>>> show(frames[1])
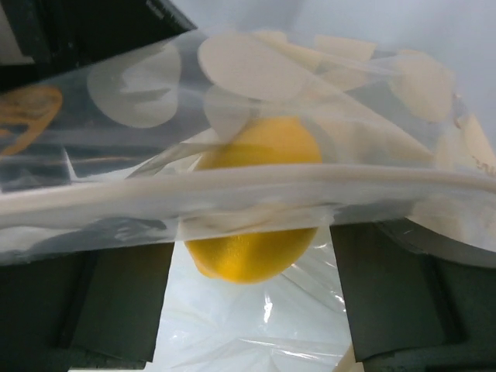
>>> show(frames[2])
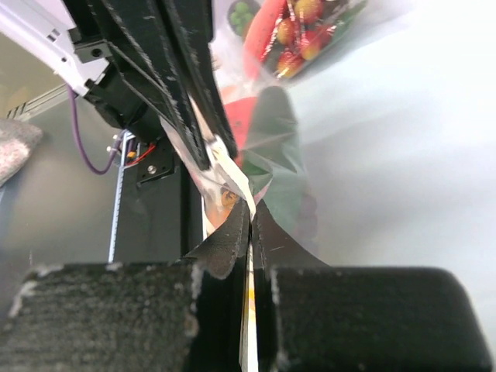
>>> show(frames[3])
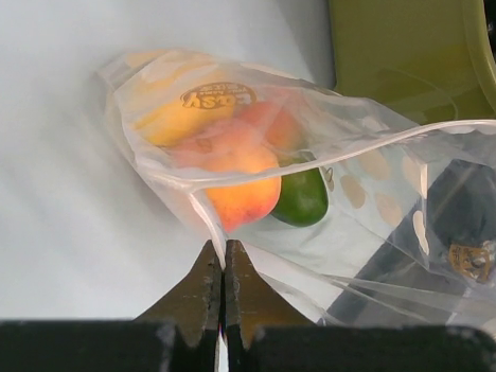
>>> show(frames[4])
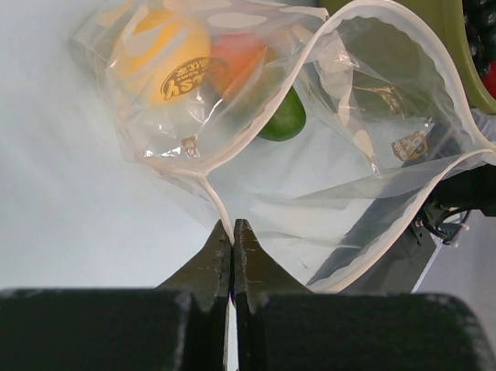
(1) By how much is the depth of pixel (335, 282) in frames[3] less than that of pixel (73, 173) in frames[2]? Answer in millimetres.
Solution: 128 mm
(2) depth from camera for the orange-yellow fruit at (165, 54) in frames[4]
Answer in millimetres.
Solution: approximately 280 mm
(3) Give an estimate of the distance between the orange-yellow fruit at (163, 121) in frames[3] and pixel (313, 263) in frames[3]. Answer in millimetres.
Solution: approximately 208 mm
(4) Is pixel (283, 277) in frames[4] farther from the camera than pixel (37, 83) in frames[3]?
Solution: no
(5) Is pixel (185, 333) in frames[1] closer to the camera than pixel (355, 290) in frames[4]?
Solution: yes
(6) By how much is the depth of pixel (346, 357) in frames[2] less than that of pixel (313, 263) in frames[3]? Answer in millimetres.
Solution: 363 mm
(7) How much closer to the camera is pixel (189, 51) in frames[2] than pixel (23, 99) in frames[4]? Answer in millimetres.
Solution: 102 mm
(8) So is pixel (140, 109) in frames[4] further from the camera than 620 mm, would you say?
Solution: no
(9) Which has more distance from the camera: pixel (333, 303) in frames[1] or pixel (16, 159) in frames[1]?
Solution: pixel (333, 303) in frames[1]
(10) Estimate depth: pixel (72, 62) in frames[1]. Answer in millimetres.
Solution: approximately 86 mm
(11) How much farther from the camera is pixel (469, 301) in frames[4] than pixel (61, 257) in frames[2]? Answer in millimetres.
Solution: 166 mm
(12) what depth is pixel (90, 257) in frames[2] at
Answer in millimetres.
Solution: approximately 432 mm
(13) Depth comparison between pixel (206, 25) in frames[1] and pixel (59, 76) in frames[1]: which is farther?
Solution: pixel (206, 25) in frames[1]
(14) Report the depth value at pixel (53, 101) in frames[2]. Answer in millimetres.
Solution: approximately 723 mm
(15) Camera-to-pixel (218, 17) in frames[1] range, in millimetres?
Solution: approximately 202 mm
